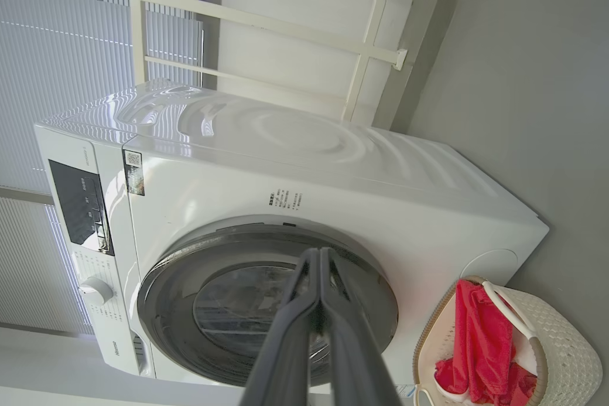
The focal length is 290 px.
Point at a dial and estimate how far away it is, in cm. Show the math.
Position in the image: (96, 290)
Endpoints: (84, 281), (105, 301)
Apparent span = √((105 − 84)² + (301 − 281)²) = 29 px
Real span ≈ 5.2 cm
Depth = focal length × real span / apparent span = 290 × 5.2 / 29 = 52.0 cm
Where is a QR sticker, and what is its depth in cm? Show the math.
Position in the image: (133, 171)
Endpoints: (131, 150), (136, 194)
Apparent span = √((136 − 131)² + (194 − 150)²) = 44 px
Real span ≈ 6.4 cm
Depth = focal length × real span / apparent span = 290 × 6.4 / 44 = 42.2 cm
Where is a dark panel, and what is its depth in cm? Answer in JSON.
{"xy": [79, 205], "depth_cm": 44.1}
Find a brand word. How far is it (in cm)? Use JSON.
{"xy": [115, 346], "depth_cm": 64.0}
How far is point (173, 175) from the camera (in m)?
0.40
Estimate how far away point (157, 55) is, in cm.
108.4
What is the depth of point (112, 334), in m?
0.61
